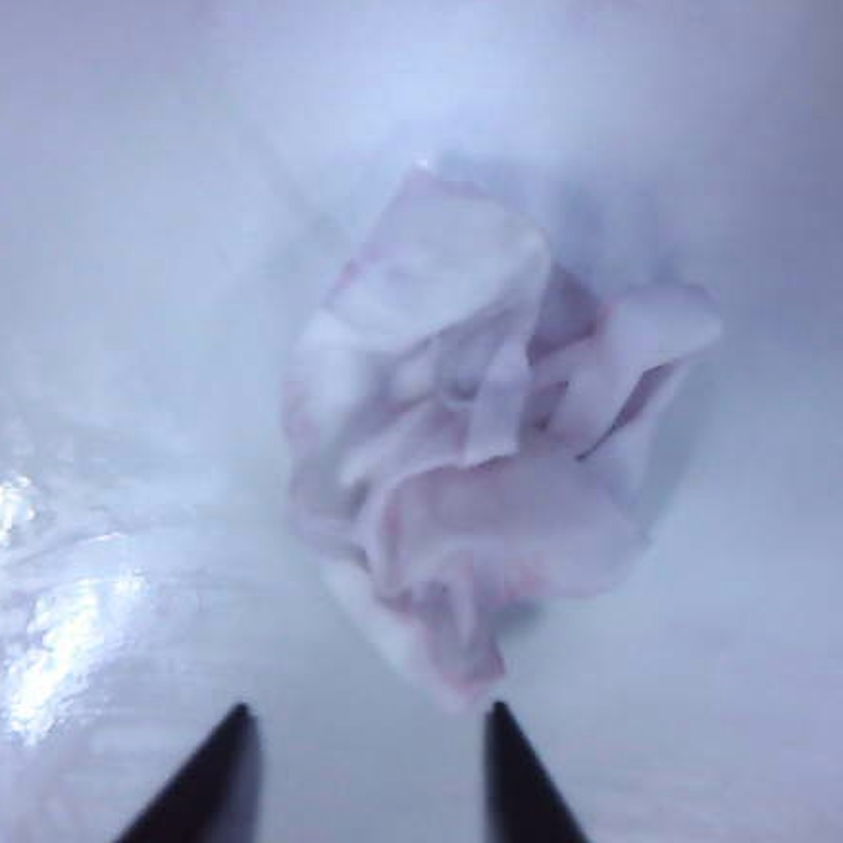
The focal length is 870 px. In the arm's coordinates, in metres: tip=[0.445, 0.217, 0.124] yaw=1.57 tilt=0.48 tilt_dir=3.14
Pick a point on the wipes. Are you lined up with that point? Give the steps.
Wipes: pixel (472, 476)
Going straight down, the gripper lands at: (417, 524)
Error right in the picture ≈ 0.012 m
Error up in the picture ≈ 0.011 m
Picture right, in the arm's axes = (cos(yaw), sin(yaw)) = (cos(1.57), sin(1.57)) = (0.001, 1.000)
Picture up, in the arm's axes = (-sin(yaw), cos(yaw)) = (-1.000, 0.001)
Move = error right × picture right + error up × picture up = 0.012 × (0.001, 1.000) + 0.011 × (-1.000, 0.001) = (-0.011, 0.012) m
New position = tip + move = (0.445, 0.217) + (-0.011, 0.012) = (0.434, 0.229) m
Distance to move = √((-0.011)² + 0.012²) = 0.016 m
Lined up (within 0.02 m)? 0.016 < 0.02, so yes
